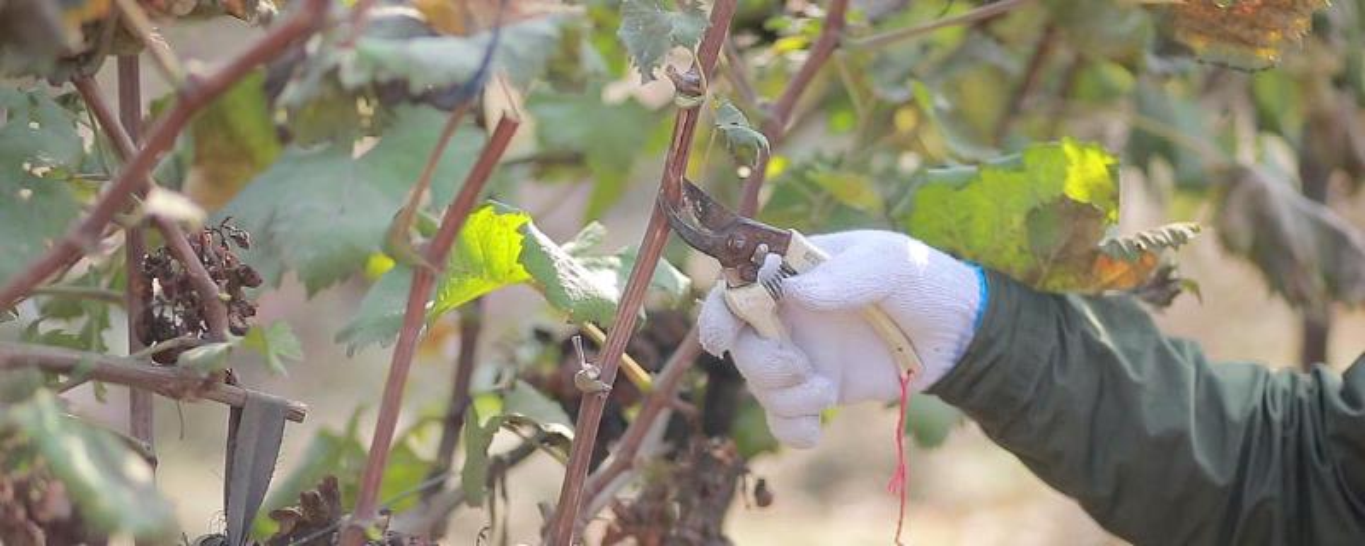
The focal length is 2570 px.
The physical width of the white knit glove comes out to 0.3 ft.
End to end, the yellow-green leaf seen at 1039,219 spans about 0.5 ft.
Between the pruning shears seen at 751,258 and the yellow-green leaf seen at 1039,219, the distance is 0.7 ft.
